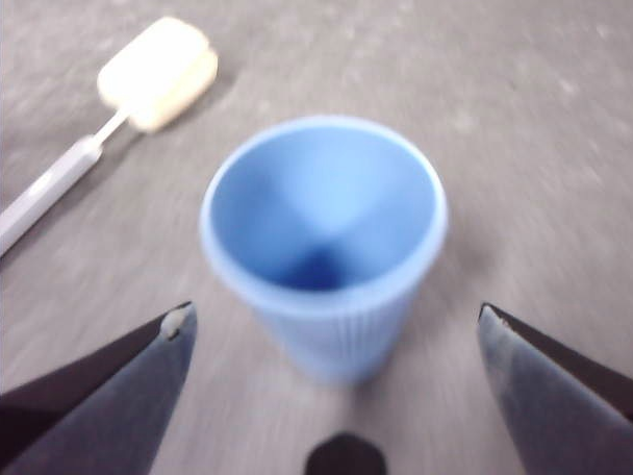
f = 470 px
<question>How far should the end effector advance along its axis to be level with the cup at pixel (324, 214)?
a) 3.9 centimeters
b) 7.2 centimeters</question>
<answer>b</answer>
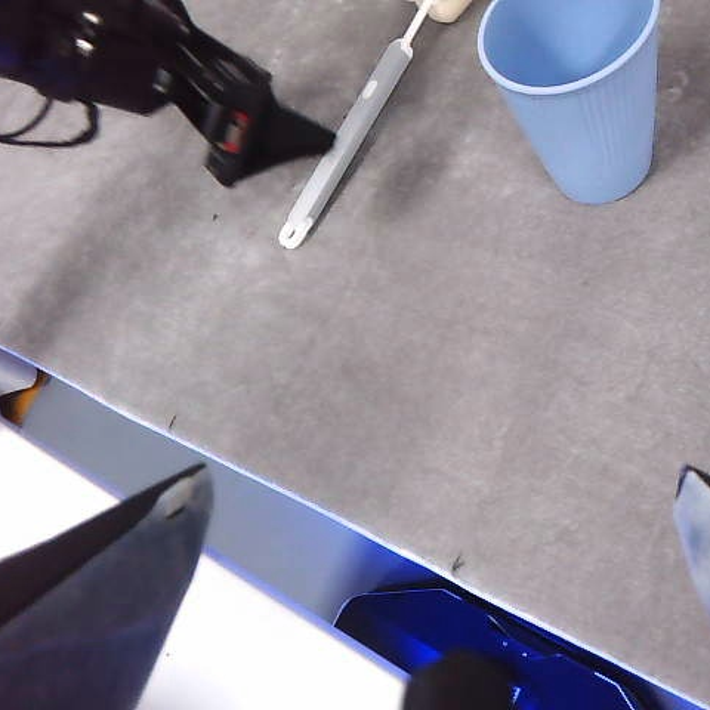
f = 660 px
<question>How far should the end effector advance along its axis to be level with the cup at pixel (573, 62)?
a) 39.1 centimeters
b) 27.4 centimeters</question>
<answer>b</answer>
